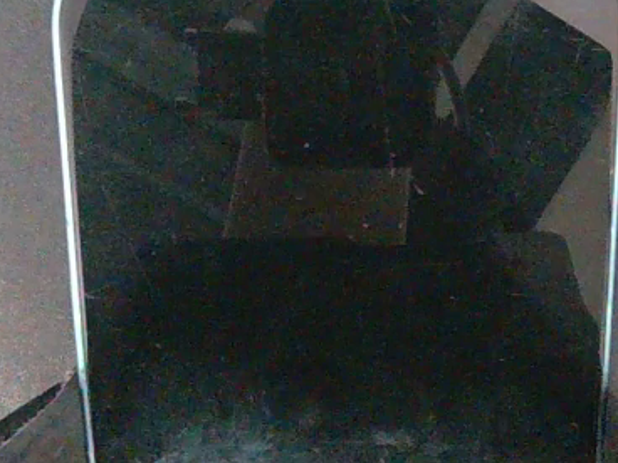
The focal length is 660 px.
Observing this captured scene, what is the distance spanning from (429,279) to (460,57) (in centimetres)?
2.9

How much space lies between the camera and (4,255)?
0.318 feet

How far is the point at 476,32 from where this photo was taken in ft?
0.270

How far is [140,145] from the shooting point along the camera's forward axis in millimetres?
86

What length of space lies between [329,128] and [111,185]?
0.096ft

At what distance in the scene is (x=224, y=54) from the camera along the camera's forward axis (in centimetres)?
8.4

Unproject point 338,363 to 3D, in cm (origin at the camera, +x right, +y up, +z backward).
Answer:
(0.4, -1.8, -9.0)

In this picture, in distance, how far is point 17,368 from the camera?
0.101 m

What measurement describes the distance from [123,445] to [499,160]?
0.064 metres

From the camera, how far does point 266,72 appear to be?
8.4 centimetres

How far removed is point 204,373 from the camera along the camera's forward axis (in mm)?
91

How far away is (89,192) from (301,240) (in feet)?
0.093

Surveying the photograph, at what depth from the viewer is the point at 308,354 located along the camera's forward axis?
0.090 m

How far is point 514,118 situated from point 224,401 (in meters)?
0.054

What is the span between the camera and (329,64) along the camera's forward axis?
84 mm

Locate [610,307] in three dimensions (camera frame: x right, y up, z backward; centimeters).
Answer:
(4.5, -1.1, -9.6)

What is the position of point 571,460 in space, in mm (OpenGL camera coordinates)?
(37, -32, -93)

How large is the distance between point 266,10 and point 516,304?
0.051 metres
